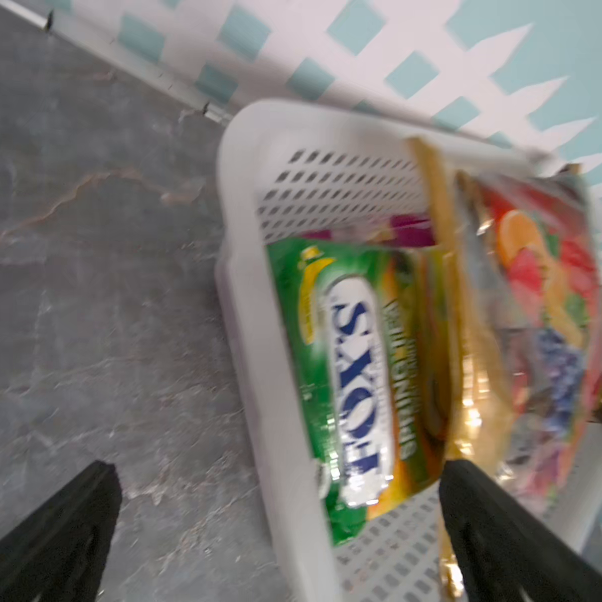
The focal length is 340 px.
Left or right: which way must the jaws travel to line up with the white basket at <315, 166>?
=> Right
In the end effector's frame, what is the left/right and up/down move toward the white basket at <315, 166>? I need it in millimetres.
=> Right by 22 millimeters; up by 62 millimeters
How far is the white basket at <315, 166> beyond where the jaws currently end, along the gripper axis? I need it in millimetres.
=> 130 millimeters
